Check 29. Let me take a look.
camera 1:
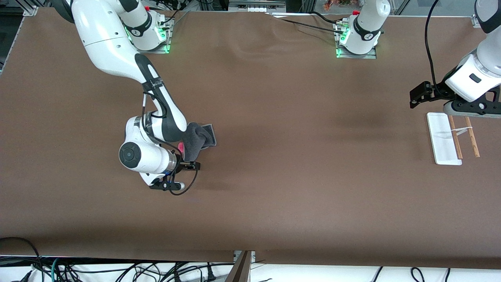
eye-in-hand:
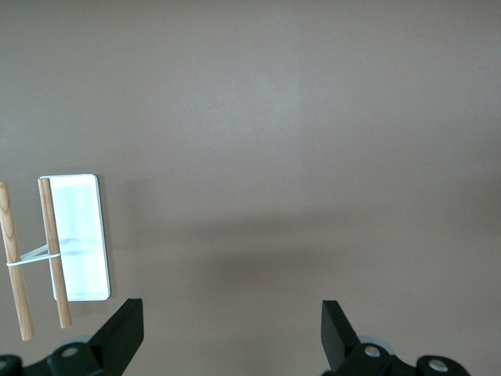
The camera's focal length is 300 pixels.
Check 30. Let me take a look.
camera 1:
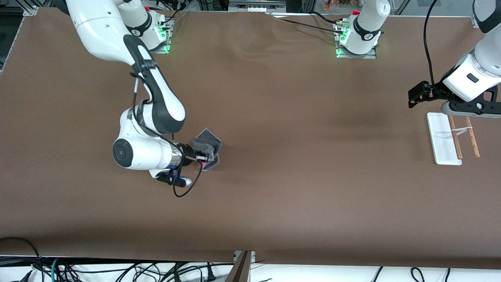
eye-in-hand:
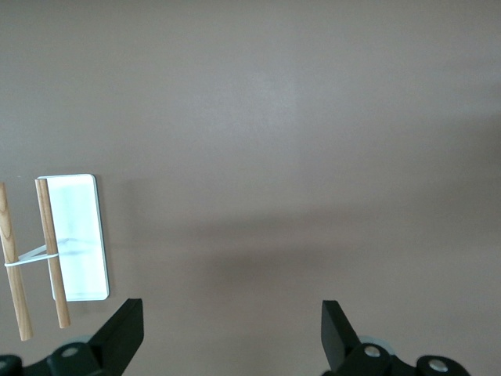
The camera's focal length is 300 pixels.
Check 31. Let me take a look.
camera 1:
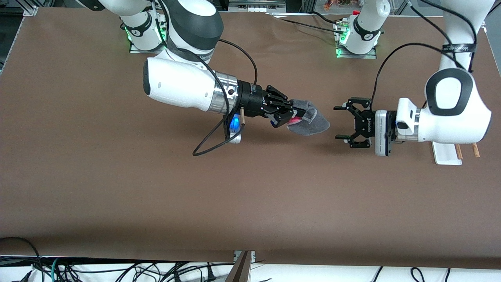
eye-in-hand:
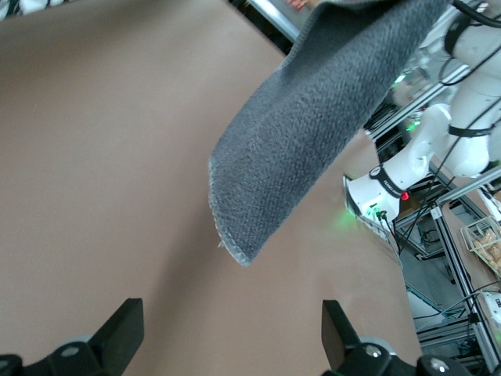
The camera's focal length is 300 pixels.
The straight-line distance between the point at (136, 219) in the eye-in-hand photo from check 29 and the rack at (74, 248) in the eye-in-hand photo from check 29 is 13.2 cm.
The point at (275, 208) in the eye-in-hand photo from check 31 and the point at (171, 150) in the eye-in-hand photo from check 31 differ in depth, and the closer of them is the point at (275, 208) in the eye-in-hand photo from check 31.
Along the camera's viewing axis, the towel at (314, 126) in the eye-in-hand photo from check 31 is 13.5 cm out.
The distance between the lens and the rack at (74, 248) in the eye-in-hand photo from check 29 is 56.6 cm.
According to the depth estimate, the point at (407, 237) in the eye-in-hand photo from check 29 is 54.6 cm from the camera.
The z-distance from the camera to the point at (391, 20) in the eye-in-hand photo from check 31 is 12.8 cm.
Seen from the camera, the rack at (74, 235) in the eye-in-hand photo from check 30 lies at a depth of 56.2 cm.
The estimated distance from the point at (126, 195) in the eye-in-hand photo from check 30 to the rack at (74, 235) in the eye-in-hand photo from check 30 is 12.8 cm.
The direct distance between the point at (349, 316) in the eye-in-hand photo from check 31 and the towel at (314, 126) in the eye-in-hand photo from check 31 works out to 69.3 cm.
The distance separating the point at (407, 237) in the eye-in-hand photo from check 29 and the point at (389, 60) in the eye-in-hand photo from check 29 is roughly 31.0 cm.
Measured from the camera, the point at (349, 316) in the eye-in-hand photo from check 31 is 71.3 cm away.
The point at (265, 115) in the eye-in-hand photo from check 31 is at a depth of 16.4 cm.
